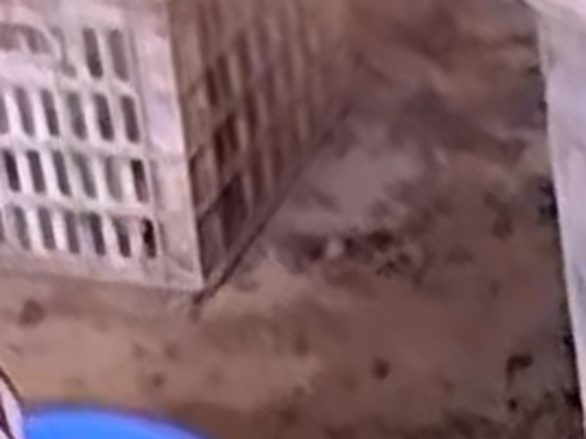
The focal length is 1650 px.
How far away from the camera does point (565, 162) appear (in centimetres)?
93.7

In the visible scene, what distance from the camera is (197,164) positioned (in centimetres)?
159.6

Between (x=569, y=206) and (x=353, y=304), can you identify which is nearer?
(x=569, y=206)

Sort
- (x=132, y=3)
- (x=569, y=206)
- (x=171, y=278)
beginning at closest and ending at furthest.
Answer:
(x=569, y=206) < (x=132, y=3) < (x=171, y=278)

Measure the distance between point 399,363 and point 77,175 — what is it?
373 millimetres

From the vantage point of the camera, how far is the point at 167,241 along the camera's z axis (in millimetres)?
1615

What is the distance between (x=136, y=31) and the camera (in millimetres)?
1488

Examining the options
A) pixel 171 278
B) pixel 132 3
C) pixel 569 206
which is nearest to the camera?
pixel 569 206

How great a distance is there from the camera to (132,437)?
1.21 metres

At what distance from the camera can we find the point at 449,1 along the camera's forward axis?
246.9 cm

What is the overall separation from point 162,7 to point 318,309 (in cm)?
34.5

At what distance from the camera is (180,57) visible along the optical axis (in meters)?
1.52

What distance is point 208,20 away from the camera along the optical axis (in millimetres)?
1621

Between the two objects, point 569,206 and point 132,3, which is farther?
point 132,3

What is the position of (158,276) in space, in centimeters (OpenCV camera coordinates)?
(-13.4, 5.7, 164.4)

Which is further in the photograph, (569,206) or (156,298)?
(156,298)

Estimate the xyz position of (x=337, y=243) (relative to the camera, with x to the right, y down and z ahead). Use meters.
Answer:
(0.046, 0.025, 1.706)

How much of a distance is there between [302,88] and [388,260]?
33.4cm

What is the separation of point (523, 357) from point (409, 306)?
13.8 centimetres

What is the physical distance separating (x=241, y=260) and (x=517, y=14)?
0.80m

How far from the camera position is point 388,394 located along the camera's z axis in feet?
4.78

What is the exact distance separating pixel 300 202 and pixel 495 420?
1.444 feet

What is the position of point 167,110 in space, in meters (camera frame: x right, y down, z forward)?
(-0.116, -0.101, 1.522)
